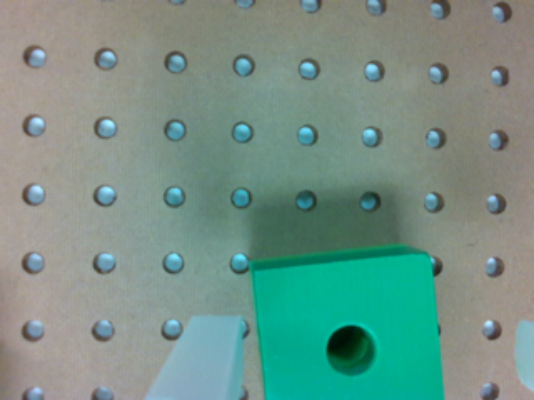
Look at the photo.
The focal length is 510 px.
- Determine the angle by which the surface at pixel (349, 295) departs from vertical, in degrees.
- 89 deg
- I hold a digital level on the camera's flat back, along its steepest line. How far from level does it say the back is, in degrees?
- 5 deg
